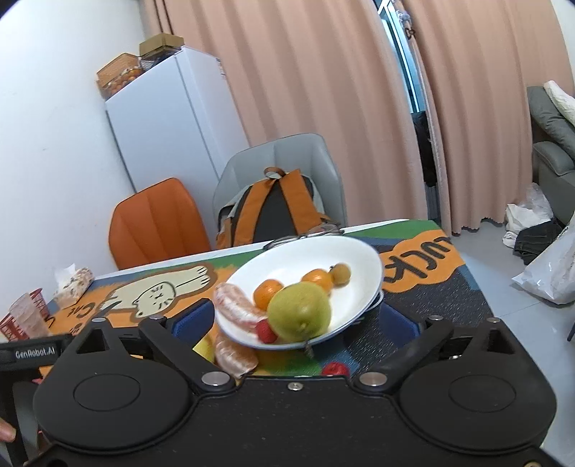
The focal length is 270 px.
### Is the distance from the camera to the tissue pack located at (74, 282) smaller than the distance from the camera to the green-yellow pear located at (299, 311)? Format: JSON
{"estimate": false}

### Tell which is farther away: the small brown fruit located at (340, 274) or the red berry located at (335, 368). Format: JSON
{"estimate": "small brown fruit"}

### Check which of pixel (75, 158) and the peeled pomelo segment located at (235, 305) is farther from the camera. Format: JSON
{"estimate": "pixel (75, 158)"}

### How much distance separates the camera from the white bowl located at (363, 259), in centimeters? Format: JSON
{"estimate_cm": 32.5}

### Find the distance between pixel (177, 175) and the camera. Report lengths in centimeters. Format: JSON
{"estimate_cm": 113.4}

